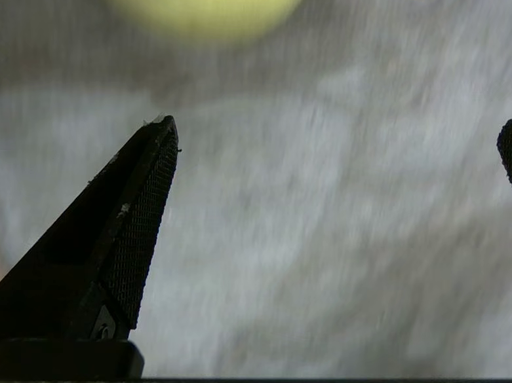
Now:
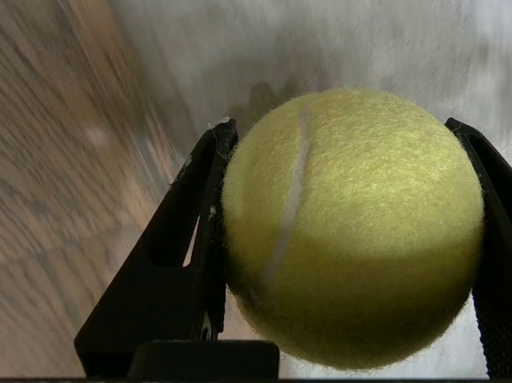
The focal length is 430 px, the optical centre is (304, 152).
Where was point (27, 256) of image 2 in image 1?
out of view
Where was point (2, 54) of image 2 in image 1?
out of view
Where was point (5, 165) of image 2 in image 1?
out of view
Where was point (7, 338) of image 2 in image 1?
out of view
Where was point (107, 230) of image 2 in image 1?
out of view
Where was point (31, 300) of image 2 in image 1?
out of view
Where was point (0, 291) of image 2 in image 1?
out of view
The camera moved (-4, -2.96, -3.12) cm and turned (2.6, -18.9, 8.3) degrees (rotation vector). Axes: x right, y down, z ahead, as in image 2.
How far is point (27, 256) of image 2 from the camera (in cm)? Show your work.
Match in image 1: out of view, so can't triangulate
Depth by eye: about 21.8 cm
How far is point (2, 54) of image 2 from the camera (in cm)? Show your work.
Match in image 1: out of view, so can't triangulate
Depth by eye: about 17.2 cm
